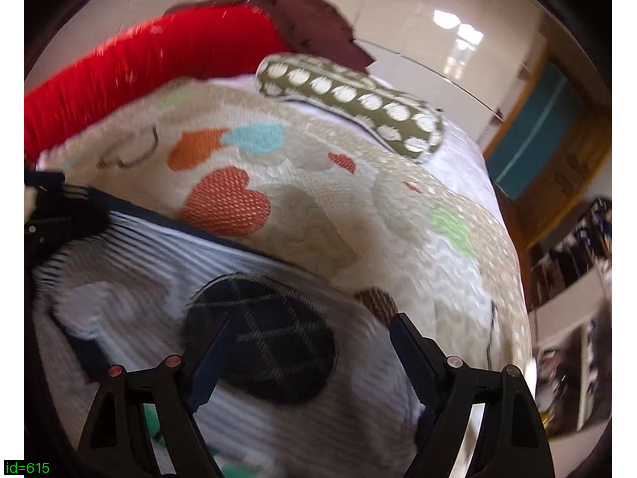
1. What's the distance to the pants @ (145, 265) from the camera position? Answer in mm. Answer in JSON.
{"answer_mm": 136}
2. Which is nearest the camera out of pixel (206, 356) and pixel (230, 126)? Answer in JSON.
{"answer": "pixel (206, 356)"}
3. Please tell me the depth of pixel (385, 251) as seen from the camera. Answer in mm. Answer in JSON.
{"answer_mm": 204}
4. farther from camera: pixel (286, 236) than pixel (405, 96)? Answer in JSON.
{"answer": false}
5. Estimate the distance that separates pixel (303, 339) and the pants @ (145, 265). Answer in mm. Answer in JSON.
{"answer_mm": 129}
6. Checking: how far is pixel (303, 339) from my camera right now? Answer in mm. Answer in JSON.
{"answer_mm": 139}
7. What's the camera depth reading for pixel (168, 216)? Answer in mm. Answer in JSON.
{"answer_mm": 167}
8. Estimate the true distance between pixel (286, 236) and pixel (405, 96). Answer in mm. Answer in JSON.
{"answer_mm": 334}
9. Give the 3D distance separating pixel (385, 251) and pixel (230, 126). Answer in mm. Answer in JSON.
{"answer_mm": 261}
